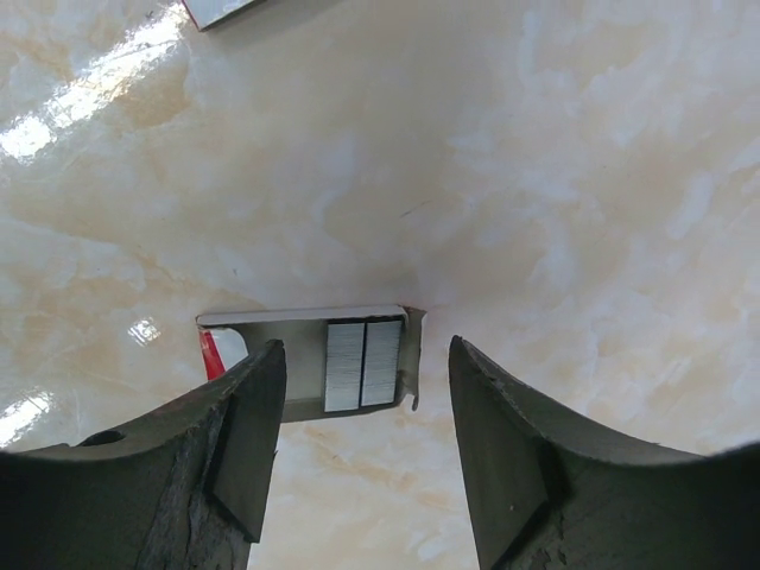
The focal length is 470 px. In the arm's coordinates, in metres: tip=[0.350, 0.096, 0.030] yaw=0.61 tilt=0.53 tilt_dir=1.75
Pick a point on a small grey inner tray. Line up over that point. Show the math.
Small grey inner tray: at (303, 356)
Where the gripper would land: (359, 332)
Gap right in the picture ≈ -0.019 m
Gap up in the picture ≈ -0.009 m
Picture right, in the arm's axes = (cos(yaw), sin(yaw)) = (cos(0.61), sin(0.61)) = (0.820, 0.573)
Picture up, in the arm's axes = (-sin(yaw), cos(yaw)) = (-0.573, 0.820)
Move = gap right * picture right + gap up * picture up = -0.019 * (0.820, 0.573) + (-0.009) * (-0.573, 0.820) = (-0.010, -0.018) m
New position = tip + move = (0.350, 0.096) + (-0.010, -0.018) = (0.340, 0.078) m
Length of the move = sqrt((-0.010)^2 + (-0.018)^2) = 0.021 m
Lined up to begin with (within 0.02 m)? 0.021 >= 0.02, so no
